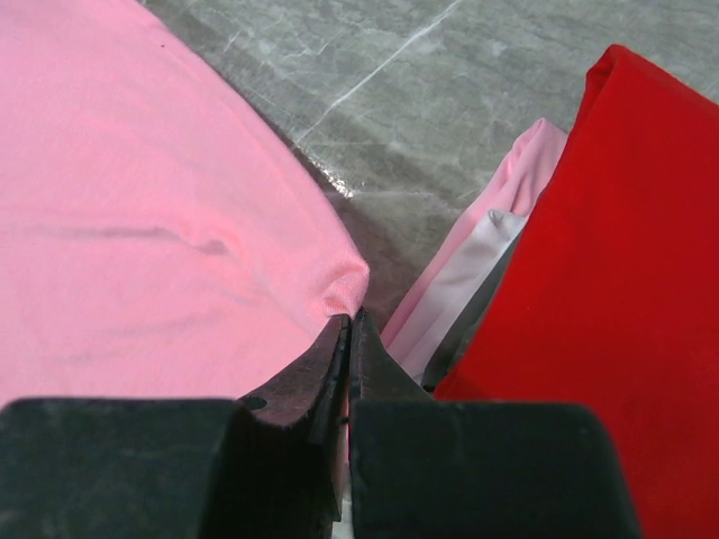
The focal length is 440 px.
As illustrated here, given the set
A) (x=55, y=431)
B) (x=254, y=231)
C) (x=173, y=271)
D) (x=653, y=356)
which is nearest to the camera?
(x=55, y=431)

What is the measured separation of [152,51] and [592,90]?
25.1 centimetres

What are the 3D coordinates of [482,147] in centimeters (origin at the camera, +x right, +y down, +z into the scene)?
(6.4, -6.7, 24.8)

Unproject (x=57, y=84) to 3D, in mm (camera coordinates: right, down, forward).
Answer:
(-199, -117, 279)

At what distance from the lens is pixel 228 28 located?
268mm

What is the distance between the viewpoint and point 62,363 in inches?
10.97

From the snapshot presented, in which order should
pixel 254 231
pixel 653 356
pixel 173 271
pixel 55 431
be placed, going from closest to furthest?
pixel 55 431, pixel 653 356, pixel 254 231, pixel 173 271

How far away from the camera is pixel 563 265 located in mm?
170

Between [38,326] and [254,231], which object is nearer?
[254,231]

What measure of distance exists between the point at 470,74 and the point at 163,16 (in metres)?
0.193

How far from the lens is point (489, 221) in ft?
0.701

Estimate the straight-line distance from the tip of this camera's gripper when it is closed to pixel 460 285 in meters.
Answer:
0.090

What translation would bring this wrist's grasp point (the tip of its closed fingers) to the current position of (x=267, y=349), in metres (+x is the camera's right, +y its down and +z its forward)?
(-0.054, 0.031, 0.113)

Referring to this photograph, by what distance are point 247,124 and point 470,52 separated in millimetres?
133

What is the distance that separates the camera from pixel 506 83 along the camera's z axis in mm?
247

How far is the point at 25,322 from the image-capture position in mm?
282

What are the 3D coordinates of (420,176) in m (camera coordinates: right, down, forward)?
(0.030, -0.052, 0.253)

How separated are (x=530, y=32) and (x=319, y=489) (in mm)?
264

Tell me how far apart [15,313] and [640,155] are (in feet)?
1.190

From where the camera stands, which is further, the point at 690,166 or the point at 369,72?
the point at 369,72

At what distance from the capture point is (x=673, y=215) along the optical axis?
0.175m

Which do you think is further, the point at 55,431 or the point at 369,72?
the point at 369,72

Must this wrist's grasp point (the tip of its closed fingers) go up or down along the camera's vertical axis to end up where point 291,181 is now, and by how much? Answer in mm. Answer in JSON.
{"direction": "up", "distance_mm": 64}

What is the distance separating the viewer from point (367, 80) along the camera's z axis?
0.257m

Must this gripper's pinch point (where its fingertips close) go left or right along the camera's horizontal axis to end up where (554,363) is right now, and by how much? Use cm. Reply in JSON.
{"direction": "right", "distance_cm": 7.5}

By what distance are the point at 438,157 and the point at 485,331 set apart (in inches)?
4.75

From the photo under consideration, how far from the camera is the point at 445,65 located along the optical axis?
251mm
